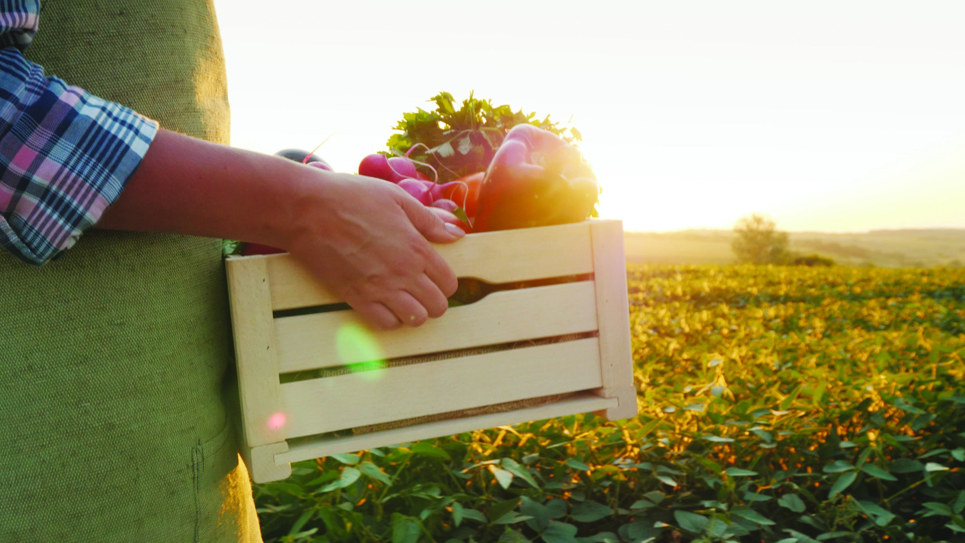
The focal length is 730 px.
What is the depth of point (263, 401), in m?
0.556
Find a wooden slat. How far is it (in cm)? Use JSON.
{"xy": [443, 427], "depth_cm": 59.9}
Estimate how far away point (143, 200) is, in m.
0.451
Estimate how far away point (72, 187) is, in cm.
42.1
